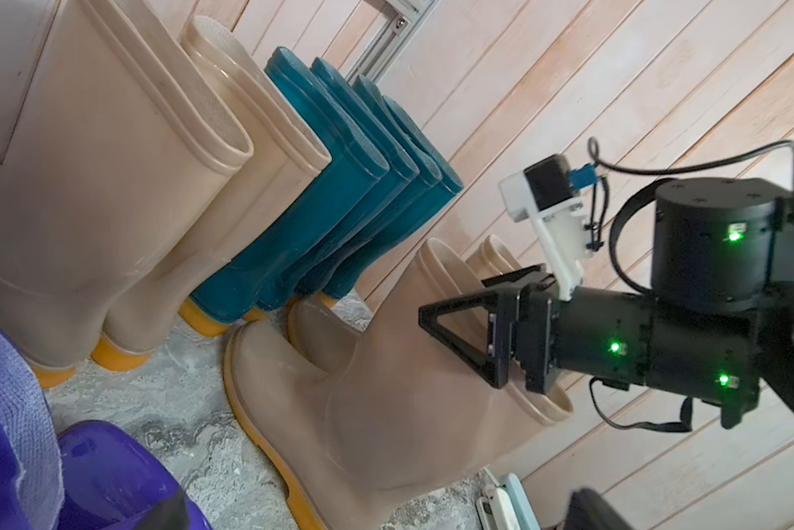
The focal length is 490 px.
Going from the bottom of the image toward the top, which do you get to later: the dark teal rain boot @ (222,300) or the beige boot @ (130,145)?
the beige boot

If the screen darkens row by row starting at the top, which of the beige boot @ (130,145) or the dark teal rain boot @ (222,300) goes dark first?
the beige boot

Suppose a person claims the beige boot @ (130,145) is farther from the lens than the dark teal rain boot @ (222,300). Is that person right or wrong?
wrong

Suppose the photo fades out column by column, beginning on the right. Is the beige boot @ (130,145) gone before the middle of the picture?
no

